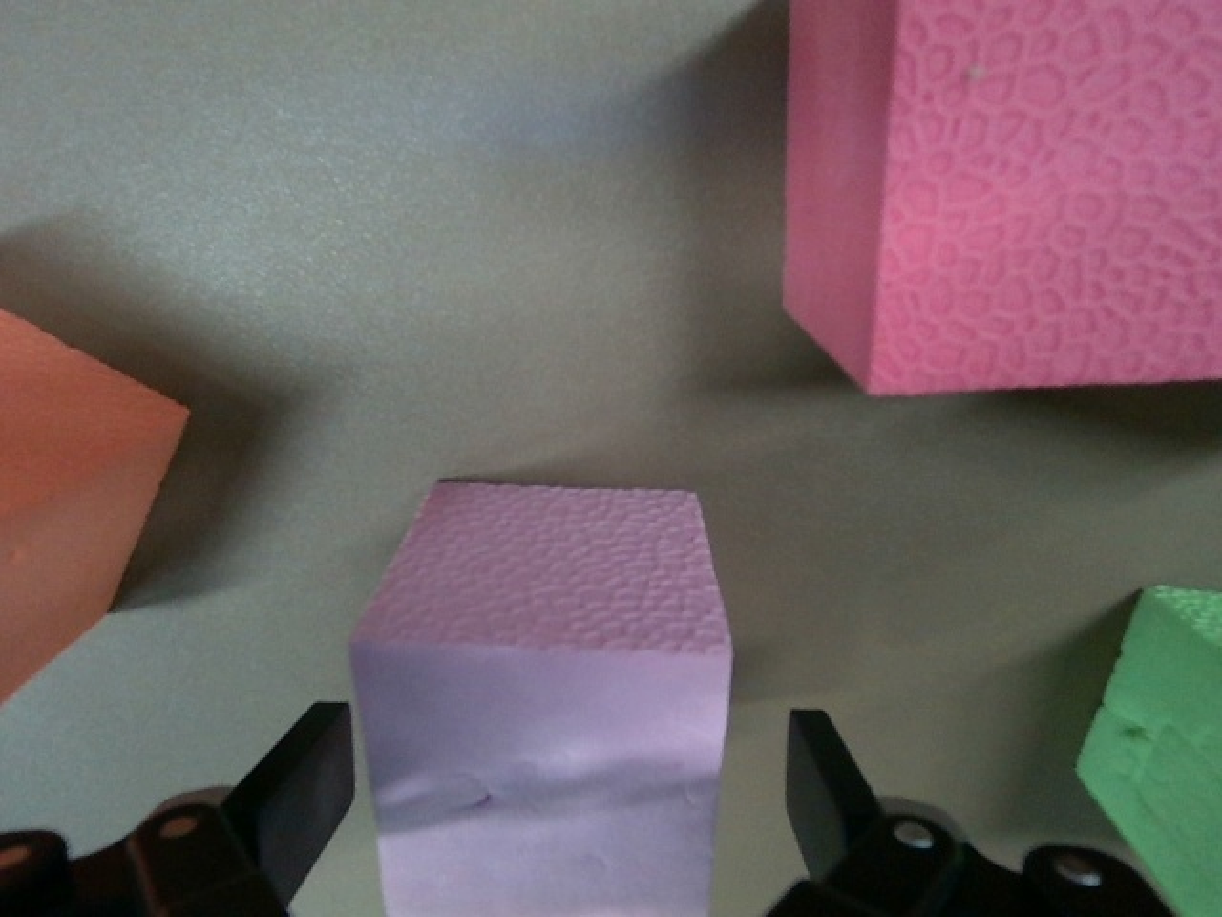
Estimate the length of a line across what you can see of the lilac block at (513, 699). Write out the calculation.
Real span: about 5.7 cm
Opposite edges: (356, 699), (728, 699)
Span in pixels = 728 - 356 = 372 px
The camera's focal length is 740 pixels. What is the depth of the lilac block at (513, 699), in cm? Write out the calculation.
Depth = focal length * real span / span in pixels = 740 * 5.7 / 372 = 11.3 cm
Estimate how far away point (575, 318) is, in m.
0.152
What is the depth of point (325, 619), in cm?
18.0
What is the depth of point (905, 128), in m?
0.084
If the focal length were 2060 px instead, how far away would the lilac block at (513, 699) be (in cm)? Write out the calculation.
Depth = focal length * real span / span in pixels = 2060 * 5.7 / 372 = 31.6 cm
